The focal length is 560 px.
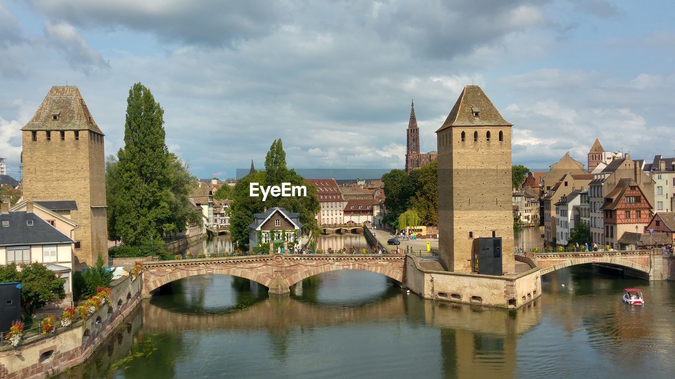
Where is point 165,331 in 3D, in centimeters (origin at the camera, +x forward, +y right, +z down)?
(3900, -1190, 982)

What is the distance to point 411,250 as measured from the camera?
55375mm

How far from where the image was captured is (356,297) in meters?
49.8

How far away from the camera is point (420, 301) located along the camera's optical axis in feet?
150

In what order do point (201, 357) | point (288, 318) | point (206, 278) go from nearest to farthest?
1. point (201, 357)
2. point (288, 318)
3. point (206, 278)

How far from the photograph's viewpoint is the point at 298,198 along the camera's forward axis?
7844cm

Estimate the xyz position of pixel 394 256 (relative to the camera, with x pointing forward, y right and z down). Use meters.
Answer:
(49.94, 5.02, 5.95)

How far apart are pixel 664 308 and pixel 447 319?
16706 mm

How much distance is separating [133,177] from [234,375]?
1168 inches

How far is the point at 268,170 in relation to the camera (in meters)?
76.6

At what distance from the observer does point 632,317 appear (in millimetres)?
40000

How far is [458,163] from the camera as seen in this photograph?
150ft

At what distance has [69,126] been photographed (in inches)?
1775

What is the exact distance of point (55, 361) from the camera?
2848 cm

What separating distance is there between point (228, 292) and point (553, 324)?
2857 cm

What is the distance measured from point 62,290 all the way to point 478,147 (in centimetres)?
3174

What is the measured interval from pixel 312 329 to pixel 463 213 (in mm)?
15655

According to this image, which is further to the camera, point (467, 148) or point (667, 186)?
point (667, 186)

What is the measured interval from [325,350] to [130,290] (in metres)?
17.9

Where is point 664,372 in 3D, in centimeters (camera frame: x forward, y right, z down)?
(2930, 1696, 954)

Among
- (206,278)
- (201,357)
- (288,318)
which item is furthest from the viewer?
(206,278)

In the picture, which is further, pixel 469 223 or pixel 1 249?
pixel 469 223
